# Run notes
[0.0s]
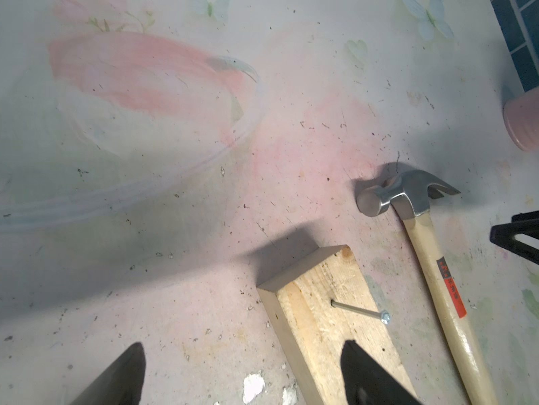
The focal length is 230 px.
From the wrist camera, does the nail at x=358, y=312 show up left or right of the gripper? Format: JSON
{"result": "right"}
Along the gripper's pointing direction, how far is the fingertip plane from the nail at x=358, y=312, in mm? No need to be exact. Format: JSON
{"result_mm": 65}
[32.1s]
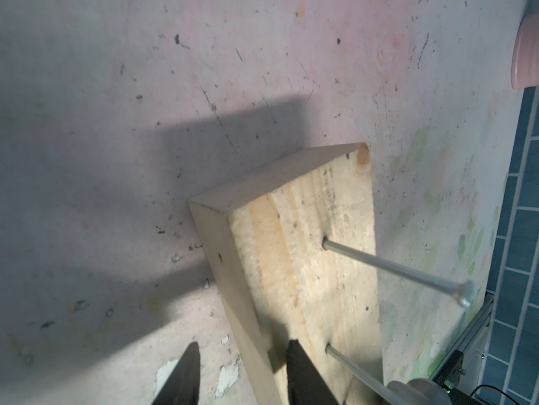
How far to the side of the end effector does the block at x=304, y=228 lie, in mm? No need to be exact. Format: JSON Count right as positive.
{"right_mm": 25}
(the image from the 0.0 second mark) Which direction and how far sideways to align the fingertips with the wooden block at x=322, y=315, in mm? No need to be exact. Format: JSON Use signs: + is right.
{"right_mm": 61}
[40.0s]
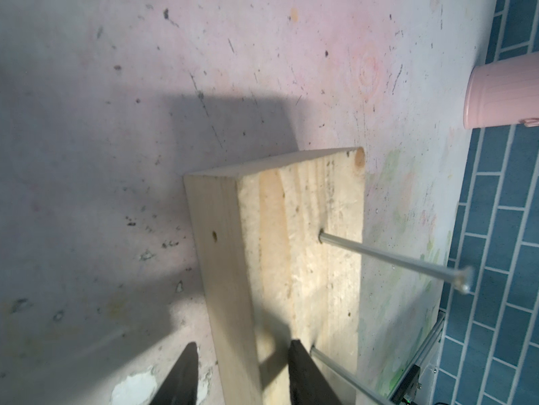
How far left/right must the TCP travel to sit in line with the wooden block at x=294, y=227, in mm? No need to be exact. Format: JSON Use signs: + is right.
{"right_mm": 19}
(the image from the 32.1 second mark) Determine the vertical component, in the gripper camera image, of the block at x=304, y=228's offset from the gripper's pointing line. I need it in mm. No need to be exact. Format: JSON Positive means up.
{"up_mm": 43}
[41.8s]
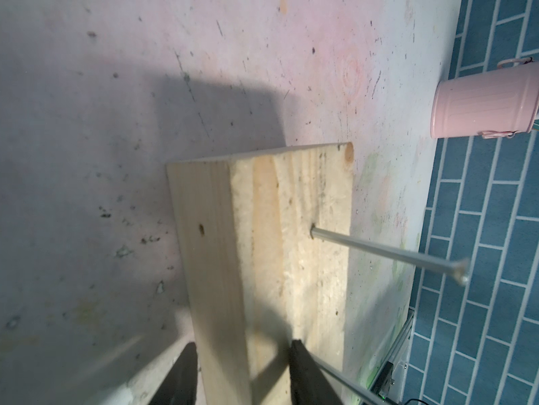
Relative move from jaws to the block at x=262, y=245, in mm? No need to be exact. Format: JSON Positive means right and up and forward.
{"right_mm": 6, "up_mm": 46, "forward_mm": 0}
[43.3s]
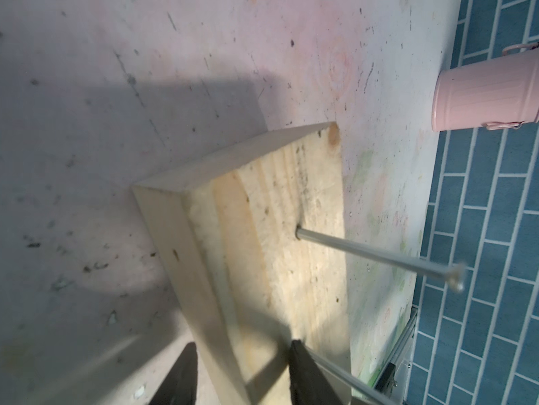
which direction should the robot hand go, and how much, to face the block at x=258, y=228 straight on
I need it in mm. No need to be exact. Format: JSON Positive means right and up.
{"right_mm": 5, "up_mm": 51}
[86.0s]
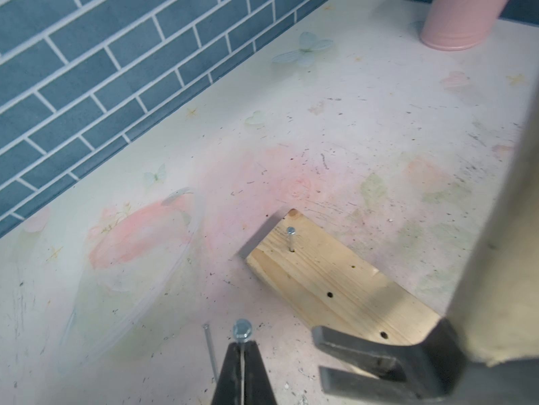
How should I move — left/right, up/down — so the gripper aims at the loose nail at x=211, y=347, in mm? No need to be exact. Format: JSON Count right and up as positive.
{"right_mm": -33, "up_mm": -139}
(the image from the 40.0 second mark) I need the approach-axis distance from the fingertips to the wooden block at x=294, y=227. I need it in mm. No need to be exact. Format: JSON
{"result_mm": 12}
